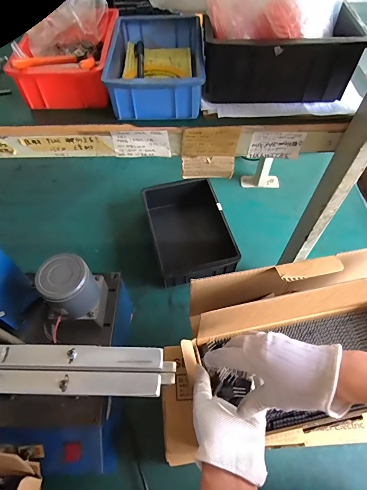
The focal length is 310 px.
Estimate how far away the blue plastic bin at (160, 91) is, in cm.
45.5
